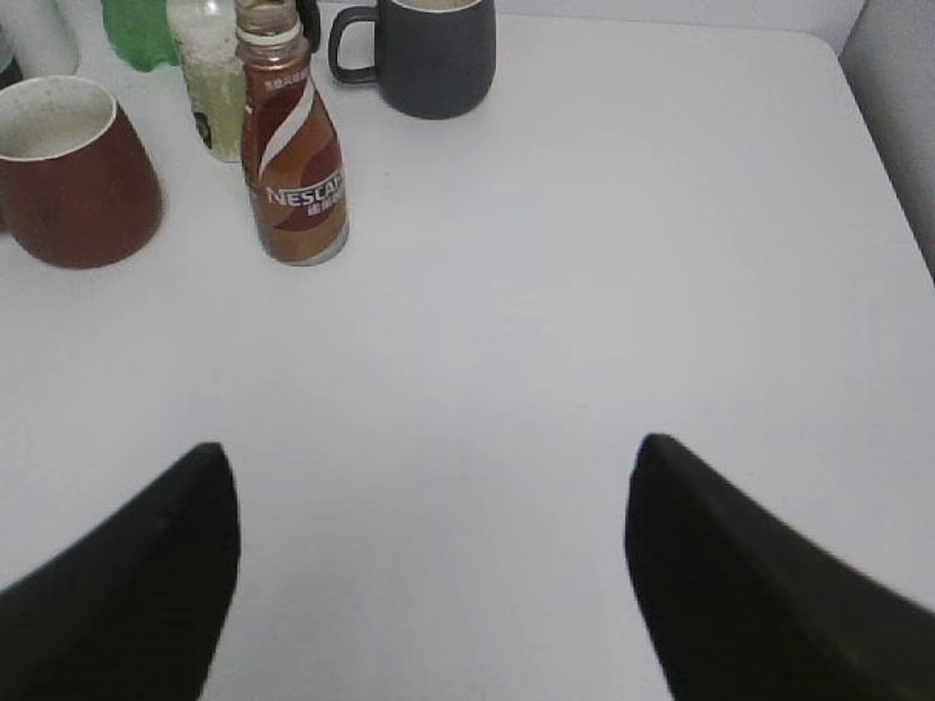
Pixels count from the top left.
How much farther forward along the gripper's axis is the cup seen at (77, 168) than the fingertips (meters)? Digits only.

0.307

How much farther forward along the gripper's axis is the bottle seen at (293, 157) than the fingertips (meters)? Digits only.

0.304

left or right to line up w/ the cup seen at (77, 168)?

left

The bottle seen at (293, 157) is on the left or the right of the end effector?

left

